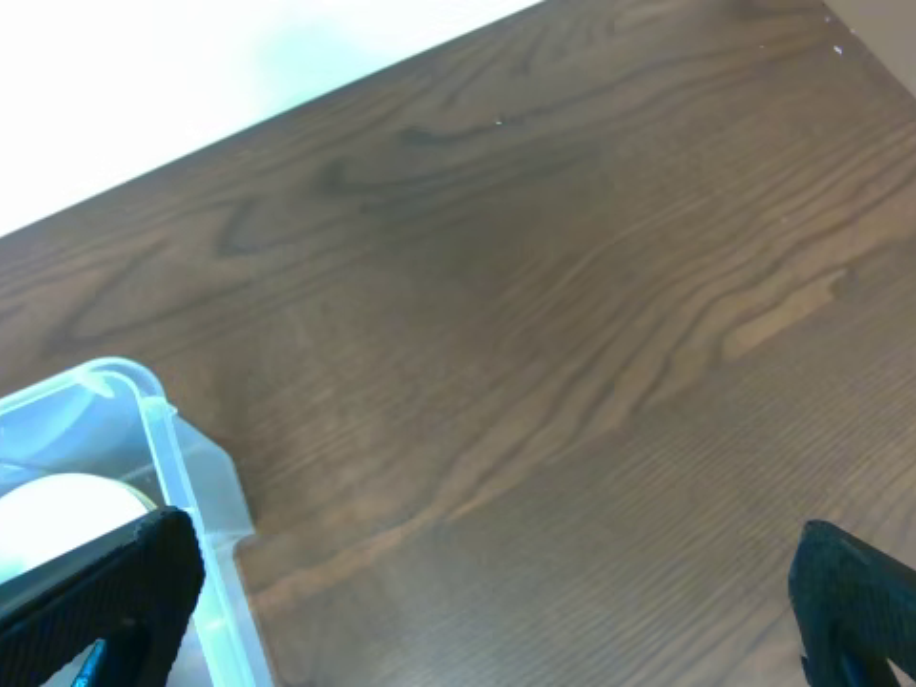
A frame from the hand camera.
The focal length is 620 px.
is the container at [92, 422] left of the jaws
Yes

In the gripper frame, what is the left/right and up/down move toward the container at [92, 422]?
It's 21.0 cm left and 10.3 cm down in the gripper's frame.

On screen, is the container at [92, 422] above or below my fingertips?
In the camera image, the container at [92, 422] is above the fingertips.

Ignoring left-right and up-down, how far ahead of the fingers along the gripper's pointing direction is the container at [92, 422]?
I'd say 20.5 cm.

